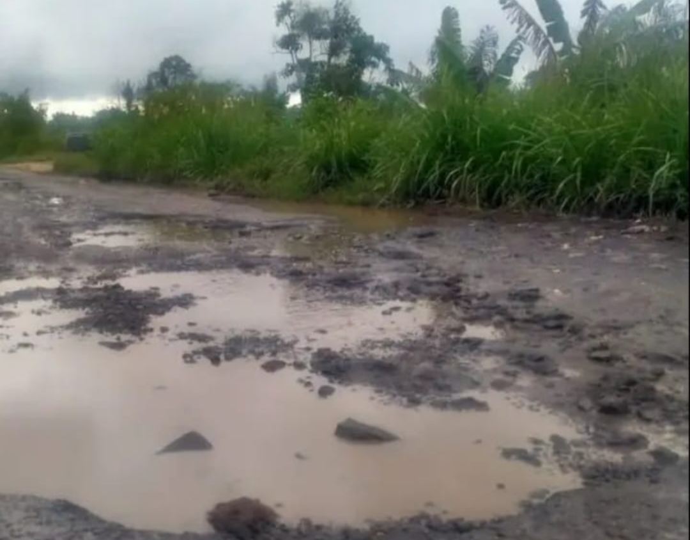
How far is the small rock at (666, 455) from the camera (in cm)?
357.4
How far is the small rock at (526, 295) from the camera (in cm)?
638.7
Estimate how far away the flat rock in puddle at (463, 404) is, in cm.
446.1
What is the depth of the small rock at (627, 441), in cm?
383.6
